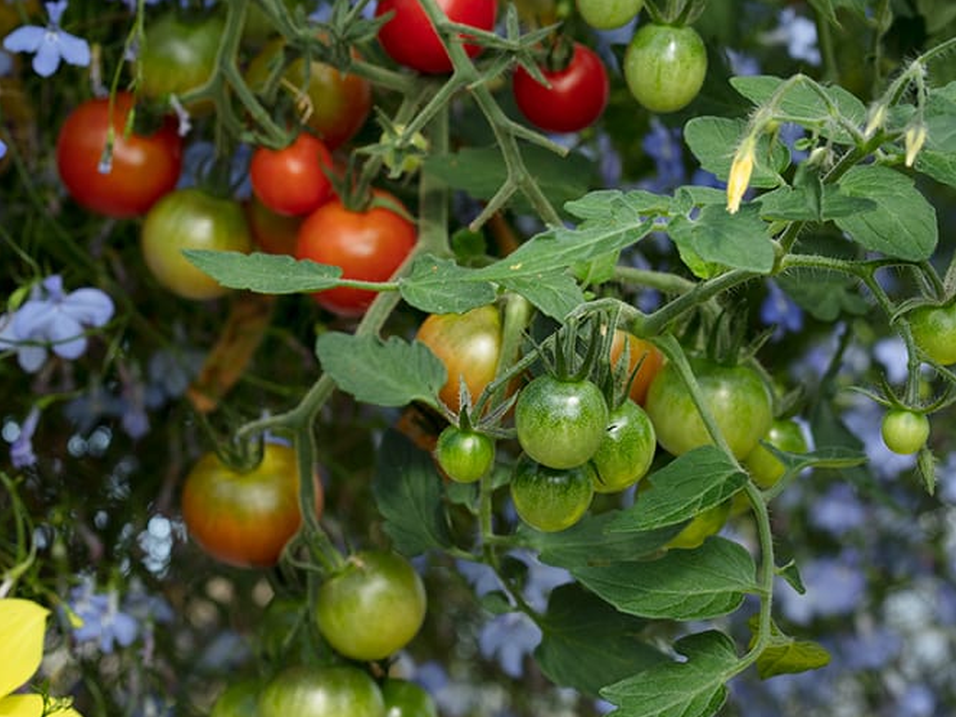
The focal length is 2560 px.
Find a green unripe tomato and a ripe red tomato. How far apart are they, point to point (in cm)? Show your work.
Green unripe tomato: at (370, 606), depth ≈ 57.4 cm
Ripe red tomato: at (245, 506), depth ≈ 59.6 cm
Offset in the image plane ≈ 3.7 cm
Depth offset = 59.6 − 57.4 = 2.2 cm
Straight-line distance = √(offset in the image plane² + depth offset²) = √(3.7² + 2.2²) = 4.3 cm
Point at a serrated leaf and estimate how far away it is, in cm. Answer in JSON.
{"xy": [655, 706], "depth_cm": 50.7}
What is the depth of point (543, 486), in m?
0.506
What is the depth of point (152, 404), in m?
0.674
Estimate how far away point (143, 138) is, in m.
0.627
